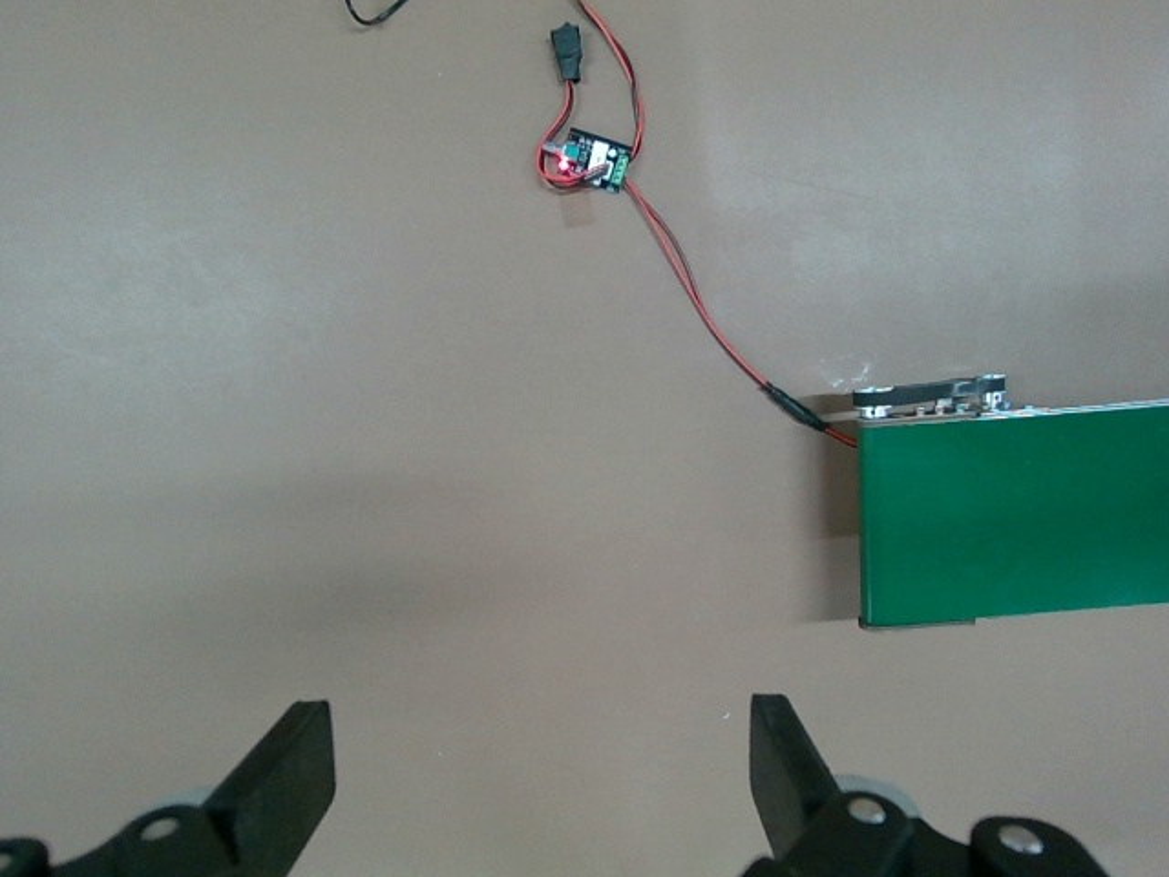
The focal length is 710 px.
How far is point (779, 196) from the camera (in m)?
0.537
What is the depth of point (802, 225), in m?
0.540
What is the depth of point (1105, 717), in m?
0.602
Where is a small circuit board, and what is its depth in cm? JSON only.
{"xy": [587, 150], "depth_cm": 52.6}
